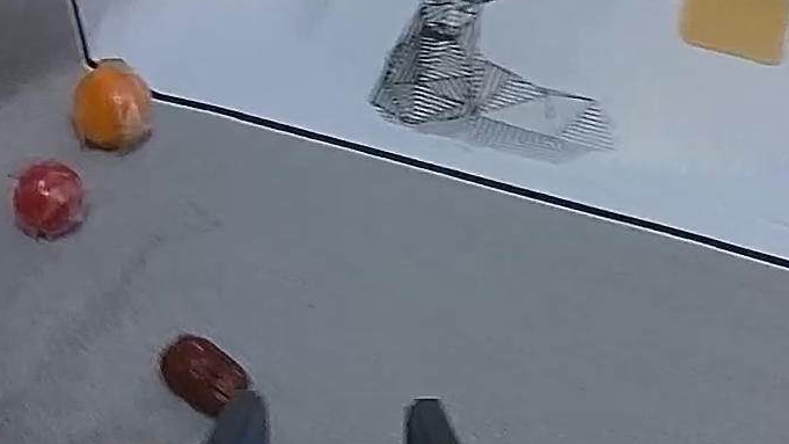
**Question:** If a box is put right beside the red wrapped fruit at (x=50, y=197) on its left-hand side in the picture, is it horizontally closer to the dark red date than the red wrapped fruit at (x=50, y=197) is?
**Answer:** no

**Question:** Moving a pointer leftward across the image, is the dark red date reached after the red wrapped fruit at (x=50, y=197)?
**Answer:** no

